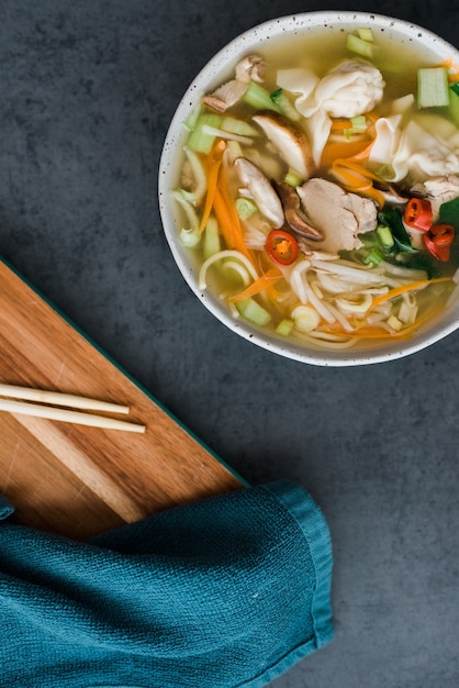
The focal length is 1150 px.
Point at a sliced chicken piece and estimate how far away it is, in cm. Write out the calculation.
Pixel: (337, 213)
Endpoints: (302, 185), (361, 243)
Apparent span = sqrt((361 - 302)**2 + (243 - 185)**2) = 83 px
Real span ~ 4.5 cm
Depth = focal length * real span / apparent span = 1150 * 4.5 / 83 = 62.3 cm
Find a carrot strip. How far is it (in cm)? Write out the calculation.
Pixel: (230, 218)
Endpoints: (220, 168), (255, 267)
Apparent span = sqrt((255 - 220)**2 + (267 - 168)**2) = 105 px
Real span ~ 5.7 cm
Depth = focal length * real span / apparent span = 1150 * 5.7 / 105 = 62.4 cm
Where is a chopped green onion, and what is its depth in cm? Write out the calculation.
Pixel: (211, 239)
Endpoints: (205, 259), (213, 217)
Apparent span = sqrt((213 - 205)**2 + (259 - 217)**2) = 43 px
Real span ~ 2.4 cm
Depth = focal length * real span / apparent span = 1150 * 2.4 / 43 = 64.2 cm
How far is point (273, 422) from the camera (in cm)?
68.4
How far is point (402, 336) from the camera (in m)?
0.616
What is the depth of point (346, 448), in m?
0.684
